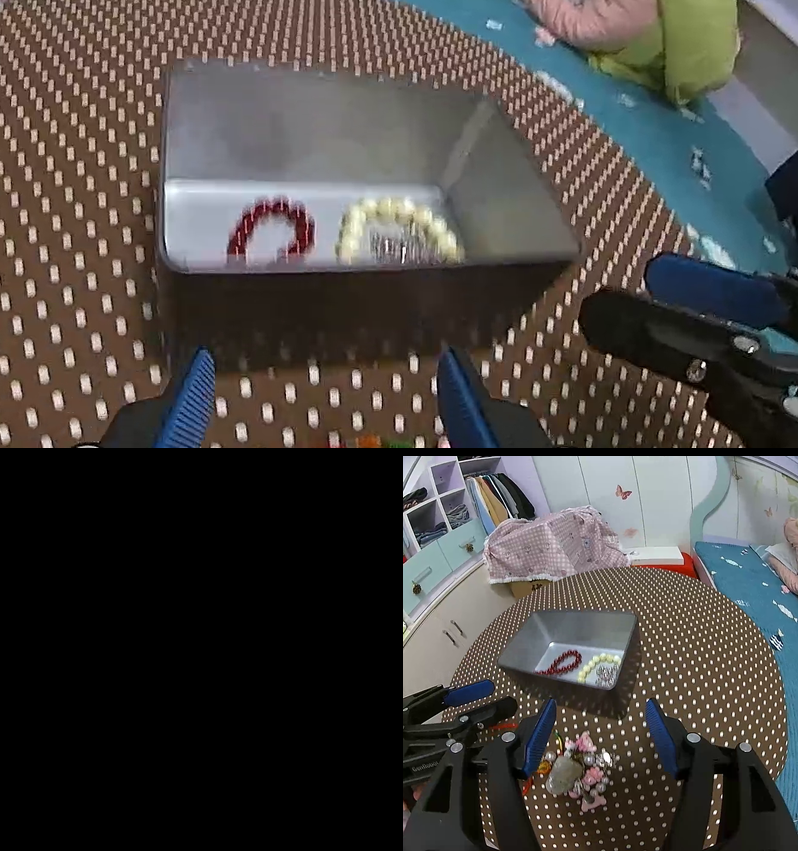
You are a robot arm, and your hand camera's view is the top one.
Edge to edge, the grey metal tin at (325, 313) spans 11.6 cm.
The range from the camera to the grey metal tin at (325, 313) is 16.2 cm.
